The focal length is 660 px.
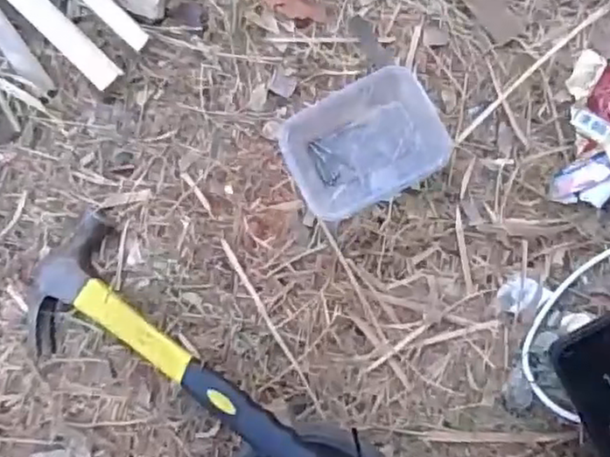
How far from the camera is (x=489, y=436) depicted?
1.617 feet

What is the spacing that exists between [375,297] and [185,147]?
0.182m

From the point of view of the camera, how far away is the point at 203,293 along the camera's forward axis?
1.624 ft

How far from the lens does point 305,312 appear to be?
19.35 inches

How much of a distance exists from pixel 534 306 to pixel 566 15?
232 millimetres

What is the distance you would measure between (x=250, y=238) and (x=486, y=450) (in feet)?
0.753

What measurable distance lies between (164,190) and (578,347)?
1.017 ft

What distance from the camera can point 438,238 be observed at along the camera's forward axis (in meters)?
0.507

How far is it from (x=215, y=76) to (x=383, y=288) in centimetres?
20.6

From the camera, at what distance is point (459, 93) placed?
0.499 m

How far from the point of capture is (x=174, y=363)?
469mm

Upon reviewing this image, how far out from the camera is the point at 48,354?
491 mm

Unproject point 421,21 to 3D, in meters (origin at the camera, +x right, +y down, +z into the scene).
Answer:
(0.094, -0.167, 0.506)

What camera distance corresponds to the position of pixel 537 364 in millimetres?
496

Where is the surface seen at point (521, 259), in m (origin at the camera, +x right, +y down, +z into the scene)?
(0.168, 0.022, 0.503)

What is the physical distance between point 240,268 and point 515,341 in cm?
21.0

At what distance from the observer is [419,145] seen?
1.605 feet

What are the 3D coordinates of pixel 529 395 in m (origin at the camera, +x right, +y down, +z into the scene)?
(0.163, 0.117, 0.480)
